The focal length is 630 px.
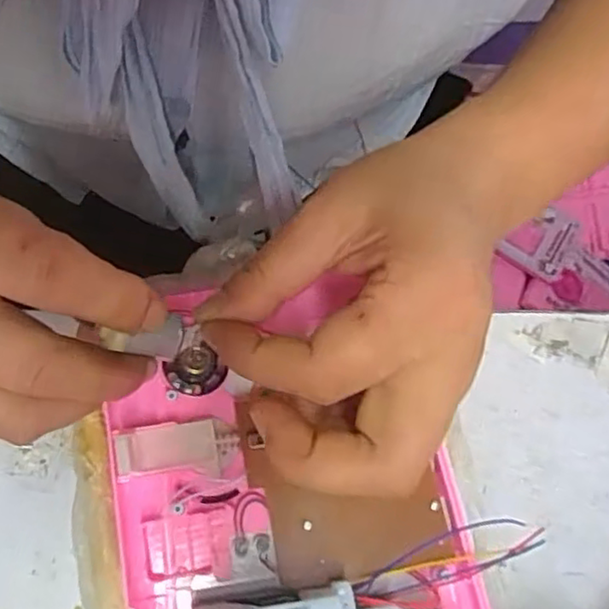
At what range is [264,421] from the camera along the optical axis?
0.193m

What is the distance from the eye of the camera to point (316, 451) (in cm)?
18.9

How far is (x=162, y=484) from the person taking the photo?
0.845 feet

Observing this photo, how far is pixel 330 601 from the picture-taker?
0.742 feet

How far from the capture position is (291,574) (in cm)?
25.2

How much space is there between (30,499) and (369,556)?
5.89 inches

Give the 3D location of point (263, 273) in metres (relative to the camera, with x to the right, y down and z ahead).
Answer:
(-0.016, -0.010, 0.209)

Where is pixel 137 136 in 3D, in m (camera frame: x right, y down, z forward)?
(-0.074, -0.073, 0.264)

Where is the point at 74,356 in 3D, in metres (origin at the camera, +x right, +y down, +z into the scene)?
(-0.069, 0.015, 0.178)

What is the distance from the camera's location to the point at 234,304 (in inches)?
8.12

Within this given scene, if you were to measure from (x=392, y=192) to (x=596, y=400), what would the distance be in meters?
0.184

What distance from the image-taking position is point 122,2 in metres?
0.193

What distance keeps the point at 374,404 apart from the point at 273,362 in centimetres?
3.2

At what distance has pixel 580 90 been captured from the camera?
0.271 metres

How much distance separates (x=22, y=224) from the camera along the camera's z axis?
156mm

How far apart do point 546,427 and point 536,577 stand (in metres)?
0.067
